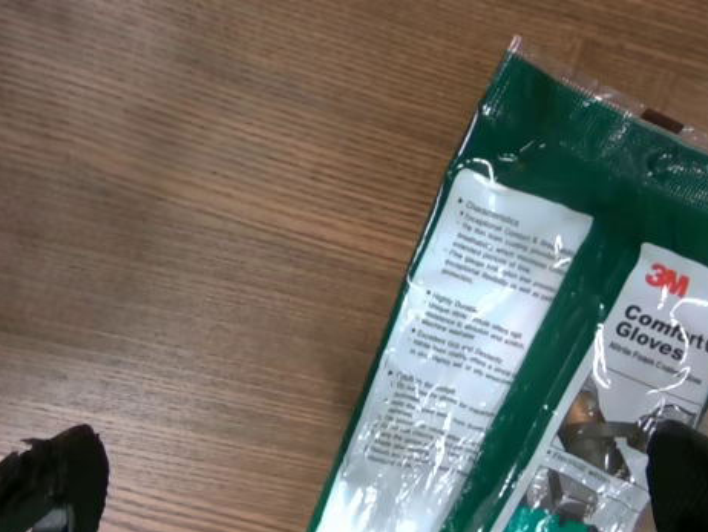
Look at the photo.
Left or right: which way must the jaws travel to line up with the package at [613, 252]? right
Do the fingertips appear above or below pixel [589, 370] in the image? below
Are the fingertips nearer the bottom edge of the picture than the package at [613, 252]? yes
